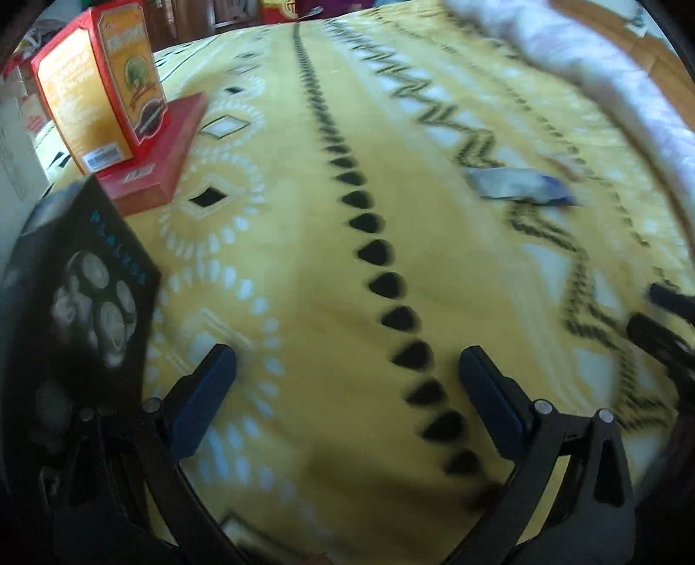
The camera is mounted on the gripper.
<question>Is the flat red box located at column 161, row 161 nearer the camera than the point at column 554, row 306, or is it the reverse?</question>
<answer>the point at column 554, row 306</answer>
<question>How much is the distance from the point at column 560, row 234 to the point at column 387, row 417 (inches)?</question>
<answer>approximately 6.7 inches</answer>
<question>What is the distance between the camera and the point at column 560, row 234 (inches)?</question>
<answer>approximately 5.6 inches</answer>
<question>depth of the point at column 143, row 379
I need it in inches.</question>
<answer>approximately 3.6 inches</answer>
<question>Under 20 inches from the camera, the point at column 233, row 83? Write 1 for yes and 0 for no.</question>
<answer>1</answer>
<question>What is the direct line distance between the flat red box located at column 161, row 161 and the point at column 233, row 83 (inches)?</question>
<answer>approximately 7.3 inches</answer>
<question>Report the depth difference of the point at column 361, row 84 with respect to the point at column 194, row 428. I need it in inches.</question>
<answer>approximately 7.3 inches</answer>
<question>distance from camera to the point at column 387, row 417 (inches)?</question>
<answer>approximately 3.6 inches</answer>
